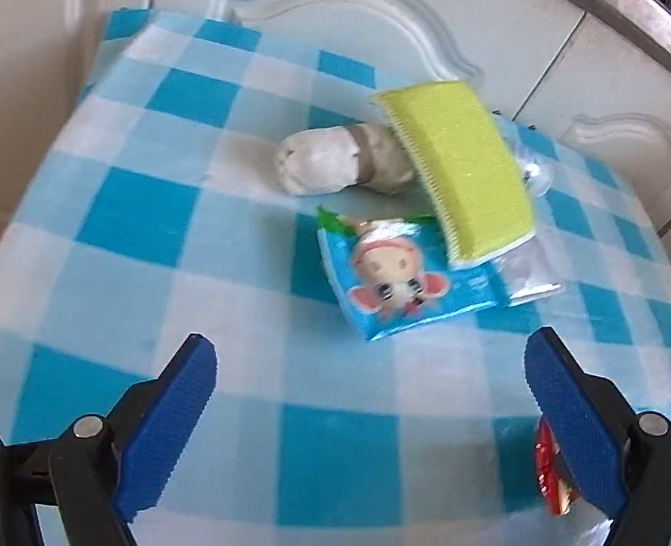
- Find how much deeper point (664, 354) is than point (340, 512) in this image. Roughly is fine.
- 0.13 m
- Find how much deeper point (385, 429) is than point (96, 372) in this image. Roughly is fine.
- 0.03 m
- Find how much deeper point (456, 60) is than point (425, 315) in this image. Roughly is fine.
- 0.16 m
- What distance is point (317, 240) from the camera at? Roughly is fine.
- 0.24 m
